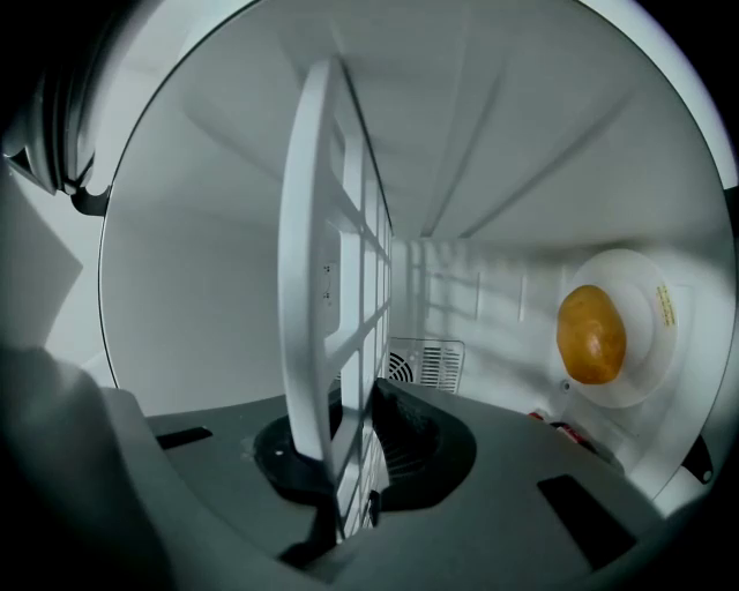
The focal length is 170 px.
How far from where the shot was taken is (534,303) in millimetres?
227

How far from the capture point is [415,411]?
0.220 feet

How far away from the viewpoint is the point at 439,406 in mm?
67

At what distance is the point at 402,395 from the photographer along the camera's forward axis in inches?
3.16

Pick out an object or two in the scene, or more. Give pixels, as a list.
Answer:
- white disc (649, 336)
- shelf (306, 230)
- vent grille (427, 363)

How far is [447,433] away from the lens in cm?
5.1

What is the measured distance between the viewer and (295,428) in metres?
0.042
